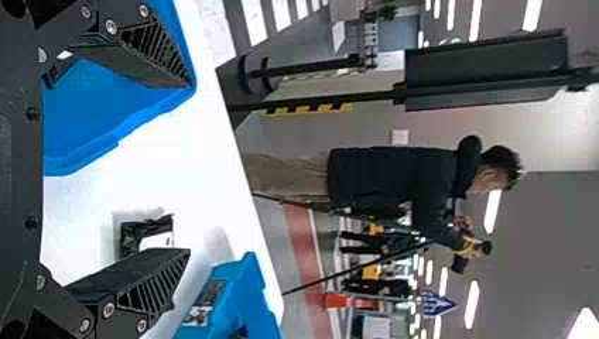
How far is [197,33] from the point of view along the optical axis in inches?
21.82

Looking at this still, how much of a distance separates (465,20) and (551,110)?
14.368ft

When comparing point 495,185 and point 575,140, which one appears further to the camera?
point 575,140

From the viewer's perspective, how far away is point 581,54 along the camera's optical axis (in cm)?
257.6

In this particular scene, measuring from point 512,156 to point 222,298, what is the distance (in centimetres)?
143.2

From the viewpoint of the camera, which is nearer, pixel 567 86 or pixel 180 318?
pixel 180 318

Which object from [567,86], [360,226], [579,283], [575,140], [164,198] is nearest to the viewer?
[164,198]

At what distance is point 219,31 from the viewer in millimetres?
2076

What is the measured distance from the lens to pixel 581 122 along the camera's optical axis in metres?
2.154

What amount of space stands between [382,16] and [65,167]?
8526mm

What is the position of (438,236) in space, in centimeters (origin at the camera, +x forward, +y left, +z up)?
(140.2, -63.8, -31.7)

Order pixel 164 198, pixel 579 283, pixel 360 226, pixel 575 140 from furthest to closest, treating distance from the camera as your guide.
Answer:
pixel 360 226 → pixel 579 283 → pixel 575 140 → pixel 164 198

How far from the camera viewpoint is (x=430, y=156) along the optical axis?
4.666 feet

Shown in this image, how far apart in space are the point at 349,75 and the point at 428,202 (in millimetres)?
1872

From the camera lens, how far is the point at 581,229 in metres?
2.655

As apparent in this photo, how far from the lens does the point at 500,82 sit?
57.07 inches

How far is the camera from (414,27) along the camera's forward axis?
7474 mm

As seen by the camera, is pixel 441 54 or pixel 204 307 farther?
pixel 441 54

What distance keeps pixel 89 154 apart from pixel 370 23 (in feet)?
27.830

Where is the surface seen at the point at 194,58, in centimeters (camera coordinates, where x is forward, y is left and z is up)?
(54.5, 18.9, 19.6)

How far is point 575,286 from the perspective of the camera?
2.756m

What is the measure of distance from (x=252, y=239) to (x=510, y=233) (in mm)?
4469

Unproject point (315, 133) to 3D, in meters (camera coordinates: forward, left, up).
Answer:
(2.655, -0.136, 0.298)
